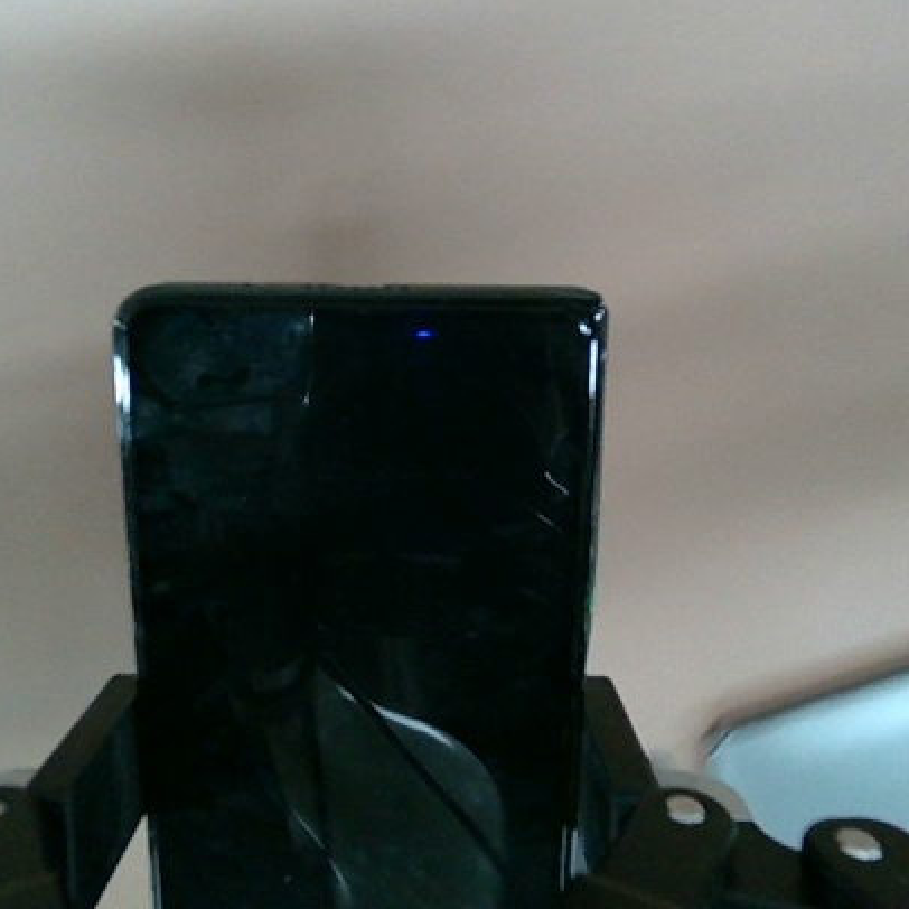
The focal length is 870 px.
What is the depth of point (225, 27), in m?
0.24
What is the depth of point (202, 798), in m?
0.14
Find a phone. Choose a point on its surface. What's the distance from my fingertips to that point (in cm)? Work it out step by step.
Where the fingertips would meet: pixel (360, 709), depth ≈ 16.4 cm
Phone: pixel (359, 466), depth ≈ 13.0 cm
Ahead = object depth − fingertip depth = 13.0 − 16.4 = -3.4 cm
Right of the fingertips ≈ 0.2 cm
Down from the fingertips ≈ -4.9 cm
Straight-line distance = √(ahead² + right² + down²) = √((-3.4)² + 0.2² + (-4.9)²) = 6.0 cm
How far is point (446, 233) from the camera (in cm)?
28.3
